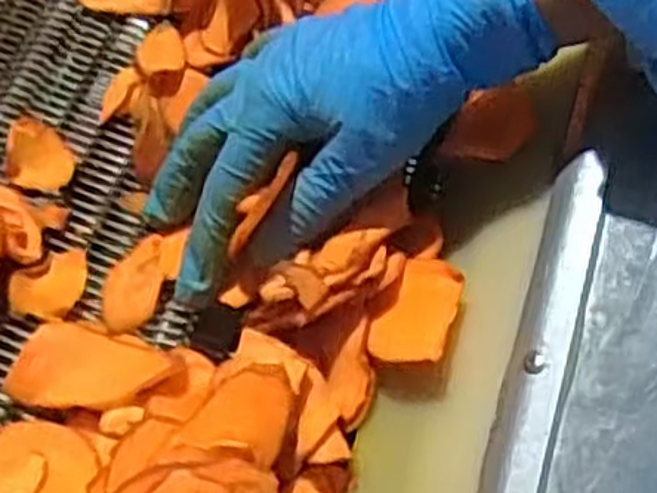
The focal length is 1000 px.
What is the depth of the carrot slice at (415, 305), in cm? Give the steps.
Endpoints: (417, 258), (417, 364)
Actual span ≈ 4.0 cm
Apparent span = 364 - 258 = 106 px
Depth = focal length * actual span / apparent span = 1000 * 4.0 / 106 = 37.7 cm
